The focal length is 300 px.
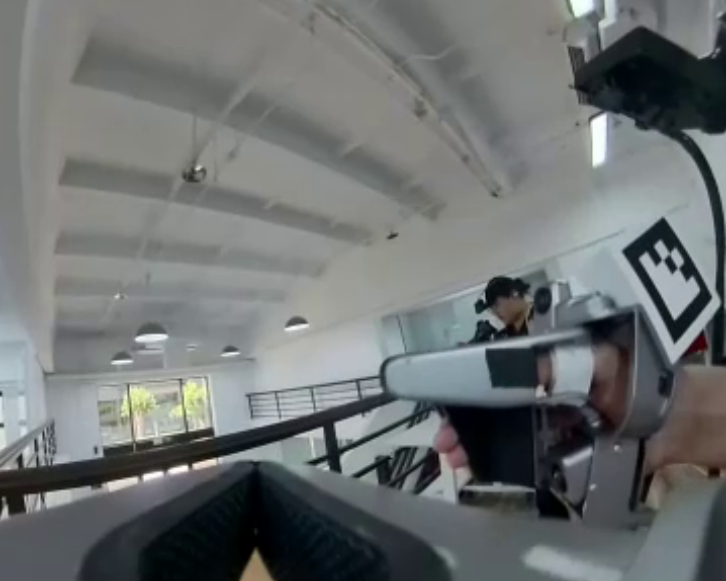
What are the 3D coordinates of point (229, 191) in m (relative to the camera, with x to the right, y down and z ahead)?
(-1.624, -1.313, 3.561)

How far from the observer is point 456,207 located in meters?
5.439

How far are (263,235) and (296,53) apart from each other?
3.102 meters

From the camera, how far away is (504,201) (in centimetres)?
507.3

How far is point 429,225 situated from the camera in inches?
221.79

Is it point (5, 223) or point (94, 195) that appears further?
point (94, 195)

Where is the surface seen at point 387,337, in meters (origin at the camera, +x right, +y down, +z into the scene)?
(0.486, 0.896, 6.083)

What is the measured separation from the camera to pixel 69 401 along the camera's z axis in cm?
401.0

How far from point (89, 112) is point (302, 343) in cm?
560.1

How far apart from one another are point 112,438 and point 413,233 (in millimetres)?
7241

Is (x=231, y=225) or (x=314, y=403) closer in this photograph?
(x=231, y=225)

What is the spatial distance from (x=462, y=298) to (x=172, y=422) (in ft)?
21.096

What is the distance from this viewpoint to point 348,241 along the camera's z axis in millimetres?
5664

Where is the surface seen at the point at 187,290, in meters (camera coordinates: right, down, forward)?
(-3.315, -0.051, 5.160)

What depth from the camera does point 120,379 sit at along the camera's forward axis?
4.786 m

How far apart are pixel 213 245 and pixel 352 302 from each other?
2891 millimetres

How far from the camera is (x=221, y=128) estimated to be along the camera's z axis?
2548 mm

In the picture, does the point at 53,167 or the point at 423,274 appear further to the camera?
the point at 423,274

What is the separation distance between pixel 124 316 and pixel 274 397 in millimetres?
3763

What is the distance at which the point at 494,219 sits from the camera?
512.9 cm

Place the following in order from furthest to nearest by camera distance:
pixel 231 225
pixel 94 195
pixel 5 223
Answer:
1. pixel 231 225
2. pixel 94 195
3. pixel 5 223

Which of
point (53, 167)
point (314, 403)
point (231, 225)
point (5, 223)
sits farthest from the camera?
point (314, 403)

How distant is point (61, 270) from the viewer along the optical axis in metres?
3.329
